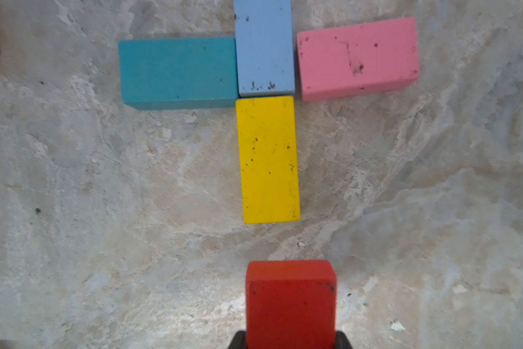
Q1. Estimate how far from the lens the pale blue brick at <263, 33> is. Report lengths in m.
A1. ~0.129 m

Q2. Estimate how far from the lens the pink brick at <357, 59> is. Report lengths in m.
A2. ~0.130 m

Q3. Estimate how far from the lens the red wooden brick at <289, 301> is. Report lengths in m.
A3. ~0.081 m

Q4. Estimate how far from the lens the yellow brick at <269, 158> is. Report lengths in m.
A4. ~0.132 m

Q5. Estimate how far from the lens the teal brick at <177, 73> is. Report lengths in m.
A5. ~0.129 m

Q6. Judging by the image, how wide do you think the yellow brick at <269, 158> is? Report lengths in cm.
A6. ~3.0 cm

